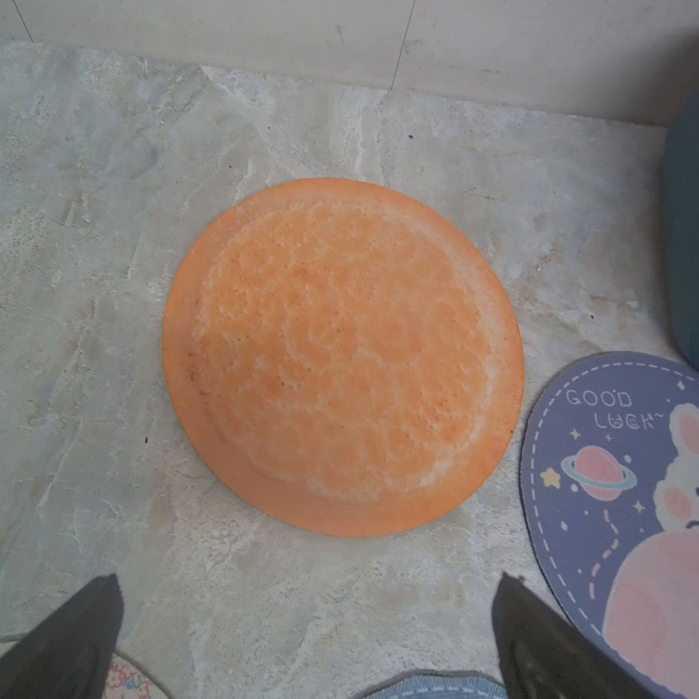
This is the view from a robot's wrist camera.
the blue cartoon coaster at pixel column 681, row 528 forward offset from the gripper tips along the approach axis ... 3.4 inches
the round textured orange coaster at pixel column 343, row 353 lateral offset relative to the gripper ... 0.7 inches right
lateral correction for the blue cartoon coaster at pixel column 681, row 528 ... right
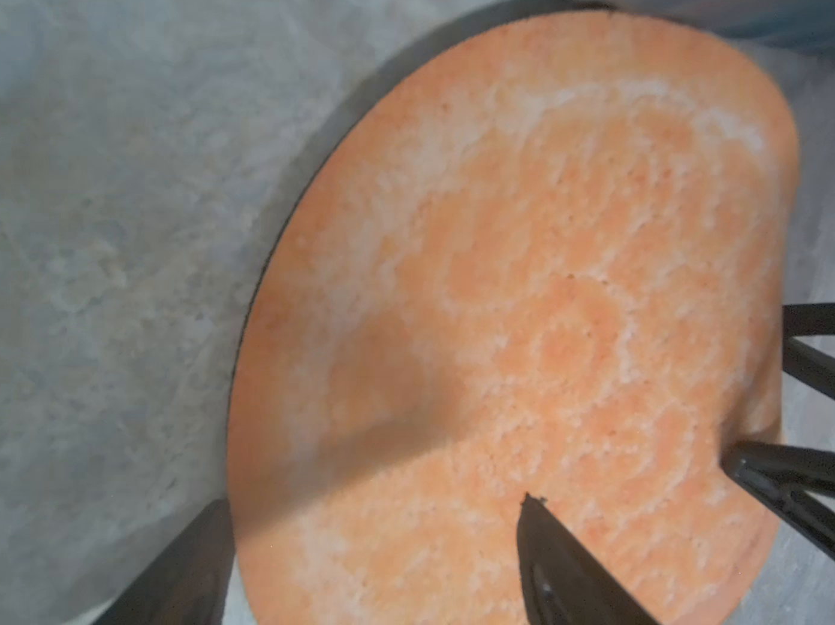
the orange coaster at pixel column 512, row 327 forward offset from the gripper tips along the approach axis ... 1.3 inches
the orange coaster at pixel column 512, row 327 lateral offset relative to the gripper ... 1.4 inches right
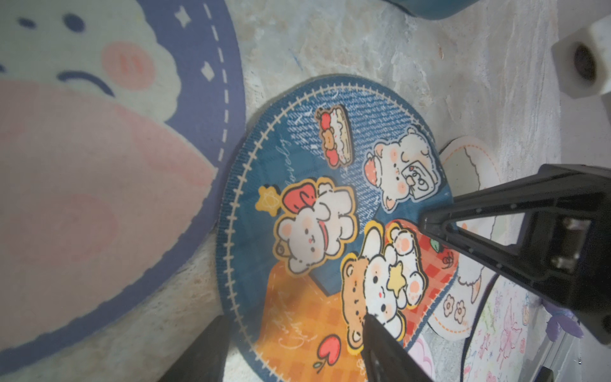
the blue cartoon coaster at pixel column 325, row 255 forward offset from the gripper tips along the approach axis ... 1.2 inches
the blue cartoon coaster at pixel column 325, row 255 lateral offset relative to the gripper ... 0.6 inches right
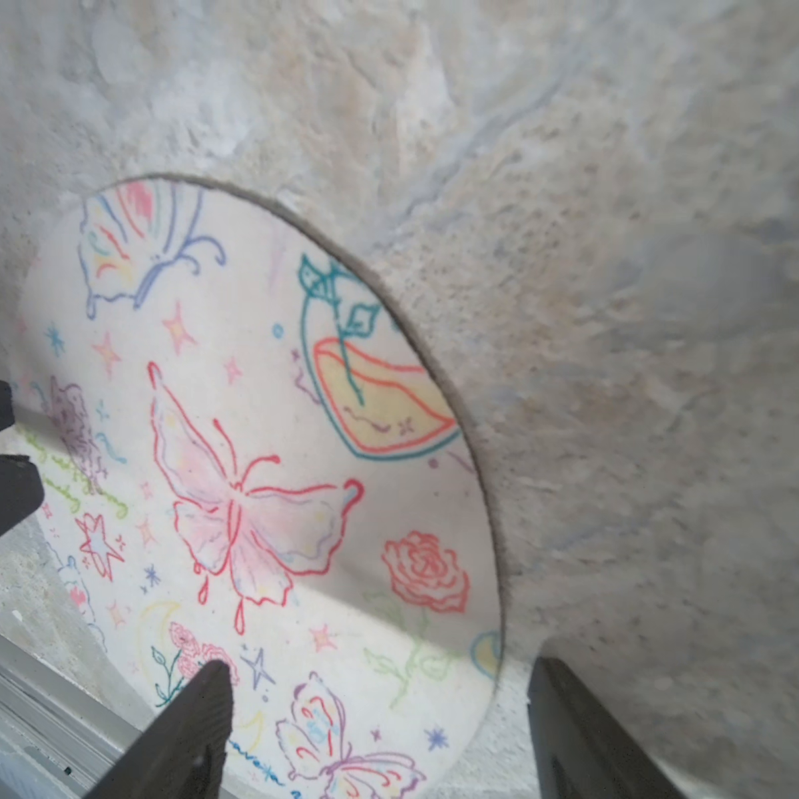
the cartoon coaster at pixel column 263, row 514 forward offset from the gripper tips along the approach axis ... 1.2 inches
the cartoon coaster at pixel column 263, row 514 lateral offset relative to the gripper ... 1.3 inches left
